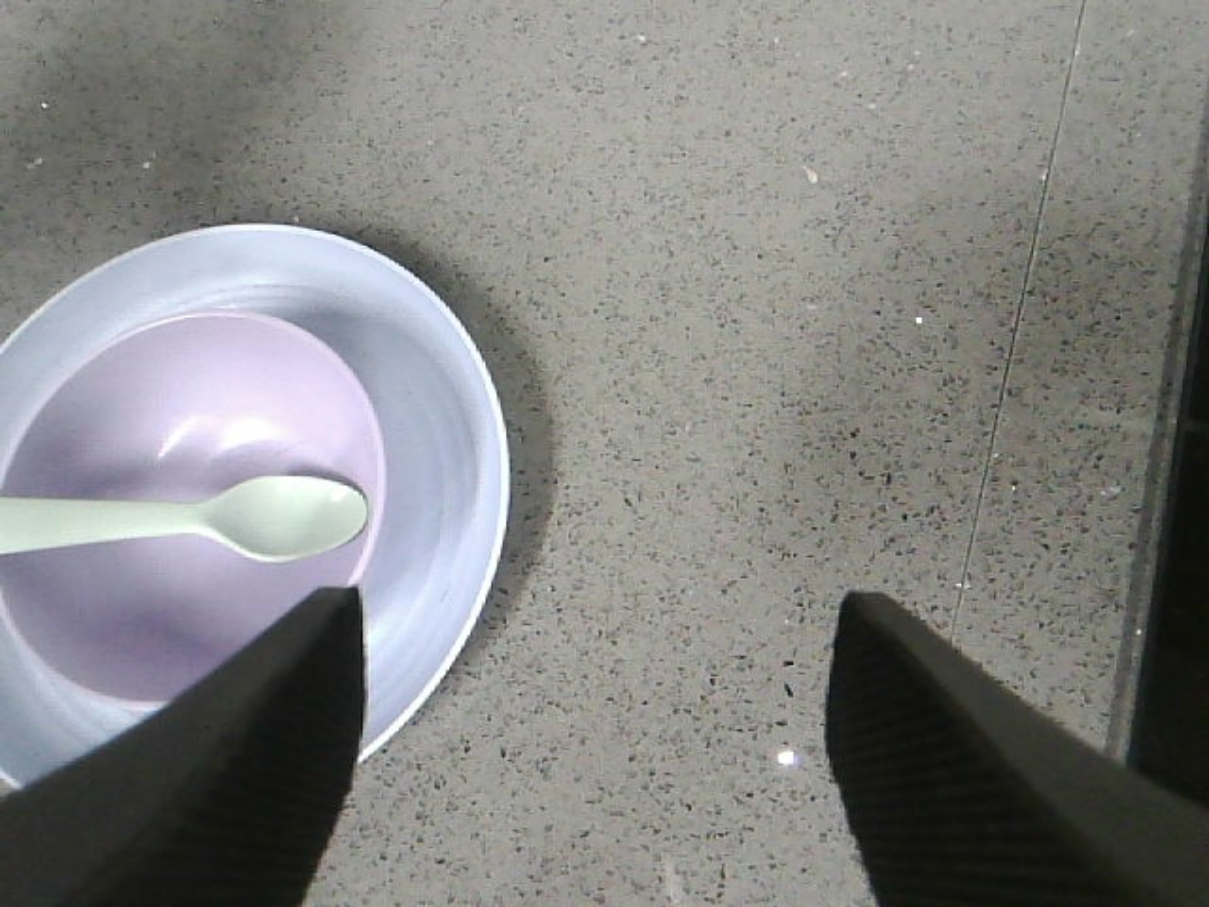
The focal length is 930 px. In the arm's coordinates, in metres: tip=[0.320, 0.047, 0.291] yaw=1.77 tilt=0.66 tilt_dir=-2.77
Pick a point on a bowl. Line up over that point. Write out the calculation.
Bowl: at (316, 282)
Spot straight below the gripper: (670, 680)
Offset right in the picture ≈ -0.146 m
Offset up in the picture ≈ 0.156 m
Picture right, in the arm's axes = (cos(yaw), sin(yaw)) = (cos(1.77), sin(1.77)) = (-0.198, 0.980)
Picture up, in the arm's axes = (-sin(yaw), cos(yaw)) = (-0.980, -0.198)
Move = offset right · picture right + offset up · picture up = -0.146 · (-0.198, 0.980) + 0.156 · (-0.980, -0.198) = (-0.124, -0.174) m
Target = tip + move = (0.320, 0.047) + (-0.124, -0.174) = (0.196, -0.127) m
Distance to move = √((-0.124)² + (-0.174)²) = 0.214 m
Lined up to begin with (within 0.02 m)? 0.214 ≥ 0.02, so no
